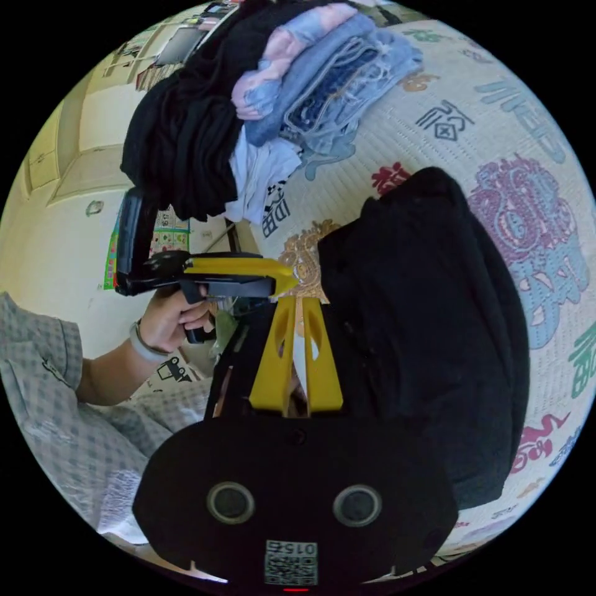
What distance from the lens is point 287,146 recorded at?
0.722ft

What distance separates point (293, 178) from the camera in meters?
0.28

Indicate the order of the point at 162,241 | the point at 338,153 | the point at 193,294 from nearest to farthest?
the point at 193,294
the point at 338,153
the point at 162,241

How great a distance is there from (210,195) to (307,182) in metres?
0.16

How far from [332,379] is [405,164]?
23.2 cm

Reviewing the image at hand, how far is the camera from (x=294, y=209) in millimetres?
286

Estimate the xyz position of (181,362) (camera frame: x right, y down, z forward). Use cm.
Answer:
(-79.6, 40.9, 100.2)

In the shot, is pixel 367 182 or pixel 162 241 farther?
pixel 162 241

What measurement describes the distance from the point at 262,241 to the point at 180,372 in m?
1.12

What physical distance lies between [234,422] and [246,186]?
0.34m

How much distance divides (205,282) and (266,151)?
238mm

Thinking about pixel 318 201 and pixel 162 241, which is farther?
pixel 162 241

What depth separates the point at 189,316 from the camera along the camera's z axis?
0.18 metres

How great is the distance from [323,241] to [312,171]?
0.14 m

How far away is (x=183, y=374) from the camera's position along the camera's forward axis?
0.98 m

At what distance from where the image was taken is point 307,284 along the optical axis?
28.8 centimetres

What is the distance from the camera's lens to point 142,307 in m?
0.93

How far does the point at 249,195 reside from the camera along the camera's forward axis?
29.0 cm

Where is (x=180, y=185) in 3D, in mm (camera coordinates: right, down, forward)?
(-158, -157, 172)

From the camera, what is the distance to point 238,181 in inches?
9.69

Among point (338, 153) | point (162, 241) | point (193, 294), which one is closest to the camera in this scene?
point (193, 294)

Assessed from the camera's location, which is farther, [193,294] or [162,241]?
[162,241]

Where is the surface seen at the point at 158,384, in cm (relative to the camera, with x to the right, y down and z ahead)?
(-94.2, 55.5, 88.1)
